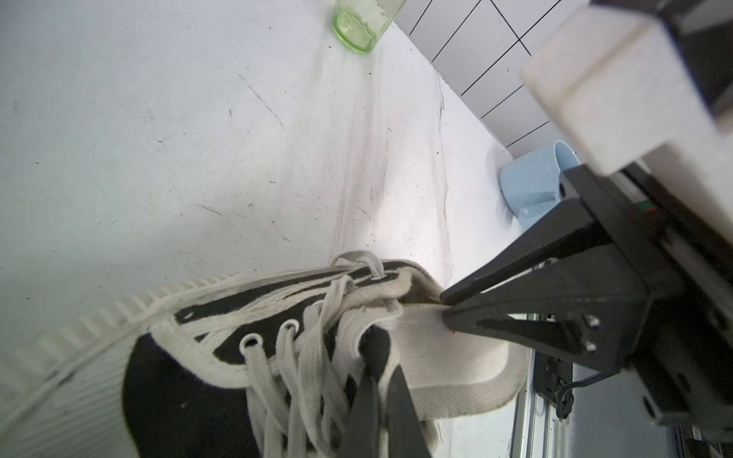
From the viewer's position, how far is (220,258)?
186 millimetres

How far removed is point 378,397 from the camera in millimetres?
72

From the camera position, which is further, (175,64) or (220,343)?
(175,64)

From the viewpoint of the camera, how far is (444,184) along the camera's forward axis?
342mm

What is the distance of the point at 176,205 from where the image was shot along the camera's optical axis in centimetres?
18.0

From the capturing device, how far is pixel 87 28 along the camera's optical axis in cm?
18.0

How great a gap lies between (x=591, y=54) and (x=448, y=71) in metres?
0.48

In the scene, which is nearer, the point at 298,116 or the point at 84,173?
the point at 84,173

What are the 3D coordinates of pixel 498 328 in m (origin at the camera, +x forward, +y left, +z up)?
(0.128, -0.060, -0.046)

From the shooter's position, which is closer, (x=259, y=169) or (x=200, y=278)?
(x=200, y=278)

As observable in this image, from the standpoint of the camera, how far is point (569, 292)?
98 millimetres

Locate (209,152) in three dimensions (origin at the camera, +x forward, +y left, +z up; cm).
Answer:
(20.0, 13.1, 5.6)

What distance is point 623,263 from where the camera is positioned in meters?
0.09

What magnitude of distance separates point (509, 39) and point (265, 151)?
1.352 ft

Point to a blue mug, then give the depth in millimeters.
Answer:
(531, 182), 368 millimeters

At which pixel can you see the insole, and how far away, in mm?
[456, 357], 137 mm

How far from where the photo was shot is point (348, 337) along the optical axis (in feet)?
0.28

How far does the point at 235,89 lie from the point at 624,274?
0.926ft

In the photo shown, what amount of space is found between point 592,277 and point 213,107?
0.880 feet
